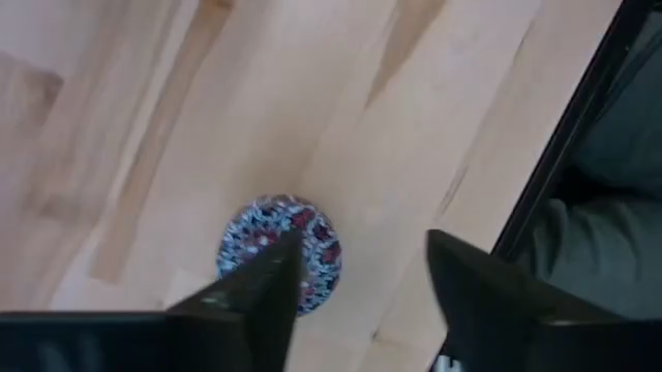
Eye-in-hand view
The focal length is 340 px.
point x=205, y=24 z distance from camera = 17 cm.
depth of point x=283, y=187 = 20 cm.
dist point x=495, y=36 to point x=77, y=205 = 26 cm.
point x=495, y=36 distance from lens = 20 cm.
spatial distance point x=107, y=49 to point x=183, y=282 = 13 cm.
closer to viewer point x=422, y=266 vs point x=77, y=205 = Point x=77, y=205.
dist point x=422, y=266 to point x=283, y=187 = 11 cm.
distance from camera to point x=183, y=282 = 20 cm.
